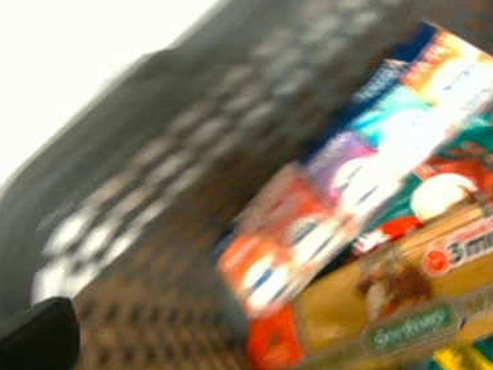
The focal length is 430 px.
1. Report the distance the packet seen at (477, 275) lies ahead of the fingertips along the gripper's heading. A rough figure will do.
The packet seen at (477, 275): 7 inches.
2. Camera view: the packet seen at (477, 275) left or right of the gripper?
My answer: right.
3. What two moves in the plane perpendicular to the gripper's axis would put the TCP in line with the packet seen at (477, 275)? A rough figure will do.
The gripper should go 6 inches right and 5 inches down.
